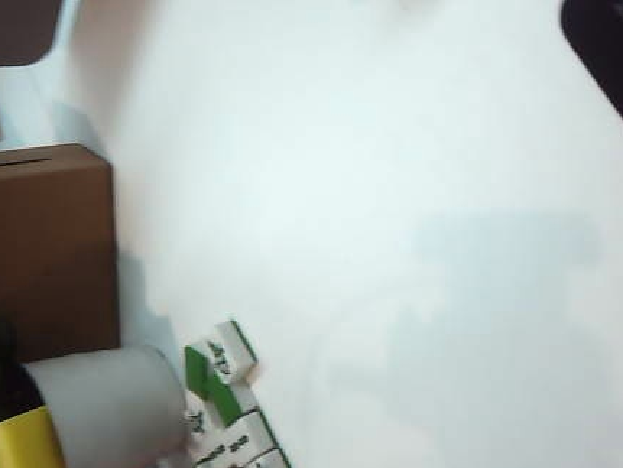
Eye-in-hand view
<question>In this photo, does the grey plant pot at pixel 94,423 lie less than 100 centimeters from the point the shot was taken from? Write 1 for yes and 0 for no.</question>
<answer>1</answer>
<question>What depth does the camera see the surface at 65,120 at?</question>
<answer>76.4 centimeters</answer>
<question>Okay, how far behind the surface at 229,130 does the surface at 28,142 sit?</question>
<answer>37.1 centimeters</answer>
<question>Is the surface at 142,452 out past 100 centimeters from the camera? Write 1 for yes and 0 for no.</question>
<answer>0</answer>
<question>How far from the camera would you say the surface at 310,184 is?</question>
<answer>45.2 centimeters</answer>
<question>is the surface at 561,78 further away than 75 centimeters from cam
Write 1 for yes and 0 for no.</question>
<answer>0</answer>
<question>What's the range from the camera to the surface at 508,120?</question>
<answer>33.0 centimeters</answer>
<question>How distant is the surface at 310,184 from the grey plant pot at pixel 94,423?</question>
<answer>30.9 centimeters</answer>
